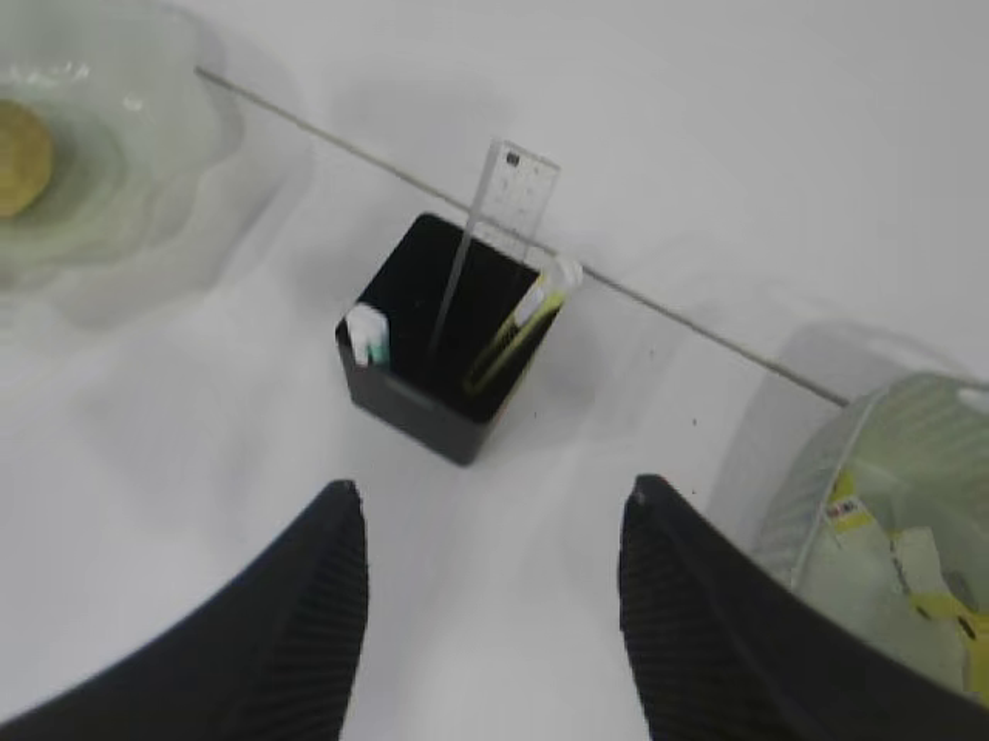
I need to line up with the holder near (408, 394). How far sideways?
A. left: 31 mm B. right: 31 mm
A
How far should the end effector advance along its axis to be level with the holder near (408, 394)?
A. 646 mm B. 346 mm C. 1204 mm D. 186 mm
D
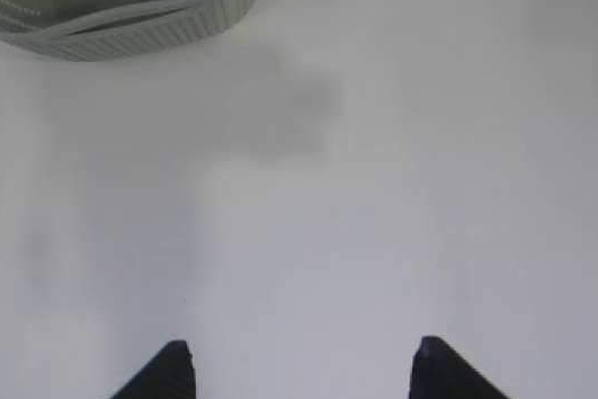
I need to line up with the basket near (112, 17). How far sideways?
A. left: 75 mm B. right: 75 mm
A
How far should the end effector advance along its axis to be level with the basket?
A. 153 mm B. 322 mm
A
